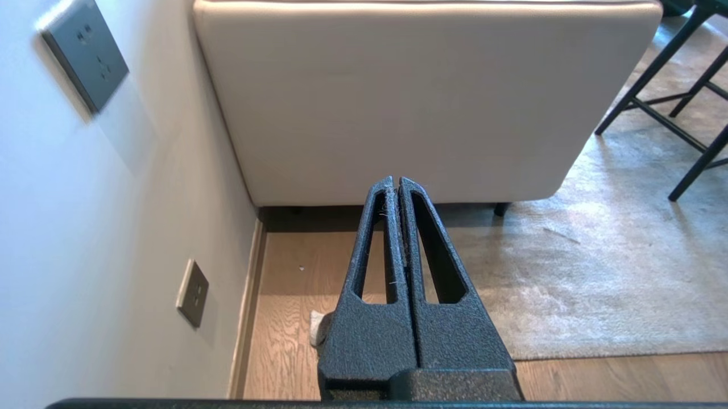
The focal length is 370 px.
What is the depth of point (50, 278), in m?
0.32
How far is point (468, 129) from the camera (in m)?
0.83
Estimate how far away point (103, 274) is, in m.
0.39
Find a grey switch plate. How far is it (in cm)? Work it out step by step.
Pixel: (193, 290)
Edges: (187, 319), (198, 266)
Apparent span = √((198 - 187)² + (319 - 266)²) = 54 px
Real span ≈ 8.8 cm
Distance from the camera = focal length · real span / apparent span = 370 · 8.8 / 54 = 60.3 cm
